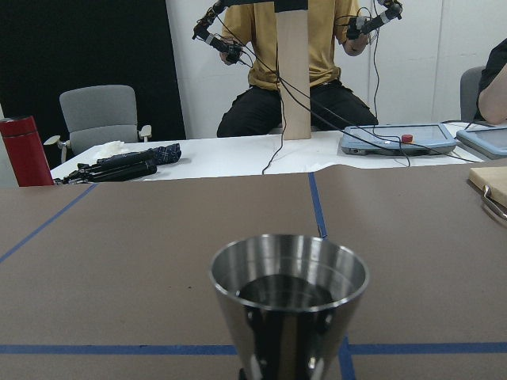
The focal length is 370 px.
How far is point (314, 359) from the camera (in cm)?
10.5
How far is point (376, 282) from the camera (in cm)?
36.2
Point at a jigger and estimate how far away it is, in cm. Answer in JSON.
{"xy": [289, 295], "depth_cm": 13.5}
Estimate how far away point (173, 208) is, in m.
0.564
